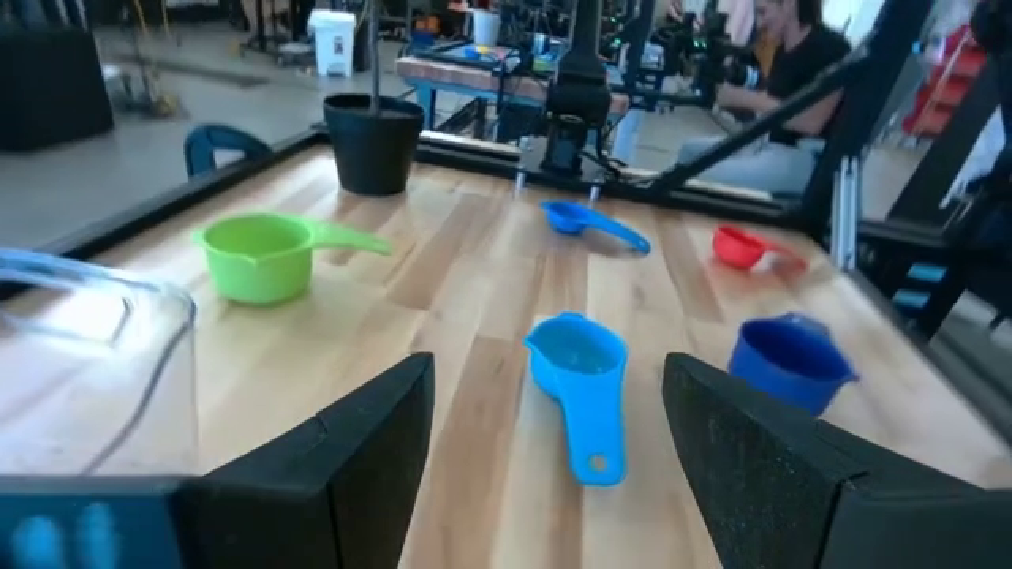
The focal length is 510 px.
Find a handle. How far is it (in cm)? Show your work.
Location: (332, 236)
Endpoints: (311, 233), (390, 245)
Span in pixels = √((390 − 311)² + (245 − 233)²) = 80 px
Physical span ≈ 6.3 cm
Depth = focal length × physical span / span in pixels = 510 × 6.3 / 80 = 40.2 cm
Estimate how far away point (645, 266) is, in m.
0.559
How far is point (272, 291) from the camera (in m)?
0.388
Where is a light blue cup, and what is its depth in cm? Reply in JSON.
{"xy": [577, 350], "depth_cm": 37.0}
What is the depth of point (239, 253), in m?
0.405
